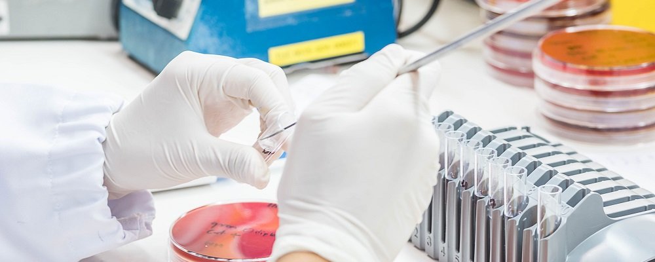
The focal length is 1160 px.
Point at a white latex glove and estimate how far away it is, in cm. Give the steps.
Position in the image: (193, 124)
Edge pixels: (104, 170), (285, 76)
Apparent size = √((285 − 104)² + (170 − 76)²) = 204 px
True size ≈ 11.7 cm
Distance = focal length × true size / apparent size = 1160 × 11.7 / 204 = 66.5 cm
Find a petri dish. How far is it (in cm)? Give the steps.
Position in the image: (514, 42)
Edge pixels: (486, 38), (538, 44)
Apparent size = √((538 − 486)² + (44 − 38)²) = 52 px
True size ≈ 4.3 cm
Distance = focal length × true size / apparent size = 1160 × 4.3 / 52 = 95.9 cm
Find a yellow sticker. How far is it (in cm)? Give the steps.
Position in the image: (317, 49)
Edge pixels: (268, 57), (363, 40)
Apparent size = √((363 − 268)² + (57 − 40)²) = 97 px
True size ≈ 8.0 cm
Distance = focal length × true size / apparent size = 1160 × 8.0 / 97 = 95.7 cm
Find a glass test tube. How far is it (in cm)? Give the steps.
Position in the image: (548, 209)
Edge pixels: (545, 237), (551, 185)
Apparent size = √((551 − 545)² + (237 − 185)²) = 52 px
True size ≈ 2.9 cm
Distance = focal length × true size / apparent size = 1160 × 2.9 / 52 = 64.7 cm
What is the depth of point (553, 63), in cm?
85.8
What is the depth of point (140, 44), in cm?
97.0
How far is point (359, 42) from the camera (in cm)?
98.1
